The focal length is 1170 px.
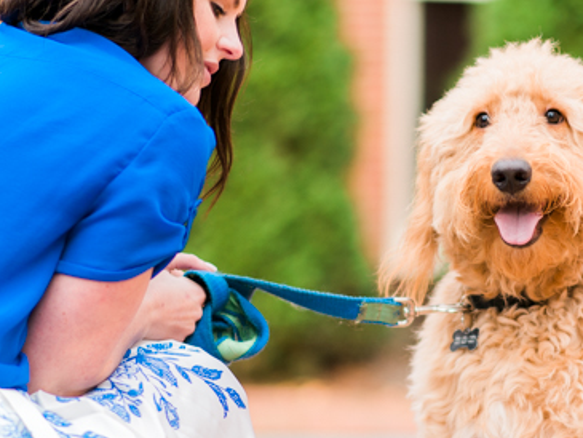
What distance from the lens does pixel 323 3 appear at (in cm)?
842

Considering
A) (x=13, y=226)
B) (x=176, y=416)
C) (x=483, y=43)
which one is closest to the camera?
(x=13, y=226)

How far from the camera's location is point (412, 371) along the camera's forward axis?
2.79 meters

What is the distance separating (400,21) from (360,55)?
53 cm

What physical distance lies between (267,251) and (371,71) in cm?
213

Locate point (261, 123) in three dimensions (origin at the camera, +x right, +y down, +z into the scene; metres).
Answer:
(-0.21, -0.66, 8.22)

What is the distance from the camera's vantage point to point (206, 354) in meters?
2.59

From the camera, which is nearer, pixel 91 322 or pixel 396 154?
pixel 91 322

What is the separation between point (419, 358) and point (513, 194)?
516 millimetres

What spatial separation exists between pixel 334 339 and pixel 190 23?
6.35 metres

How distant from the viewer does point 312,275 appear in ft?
26.3

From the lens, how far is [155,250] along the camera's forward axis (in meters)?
2.01

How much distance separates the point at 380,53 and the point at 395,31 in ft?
0.71

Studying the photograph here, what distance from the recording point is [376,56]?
9.42 m

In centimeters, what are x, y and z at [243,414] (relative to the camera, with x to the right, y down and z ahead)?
(-10, 42, 253)

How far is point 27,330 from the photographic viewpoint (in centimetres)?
209

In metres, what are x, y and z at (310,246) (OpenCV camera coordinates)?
(0.13, 0.19, 8.10)

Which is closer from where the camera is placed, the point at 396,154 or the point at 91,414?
the point at 91,414

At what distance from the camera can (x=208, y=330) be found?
2.63m

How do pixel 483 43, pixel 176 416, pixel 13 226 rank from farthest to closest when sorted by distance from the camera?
pixel 483 43 → pixel 176 416 → pixel 13 226

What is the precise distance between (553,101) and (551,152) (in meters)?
0.18

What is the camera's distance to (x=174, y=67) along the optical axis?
2.22 metres
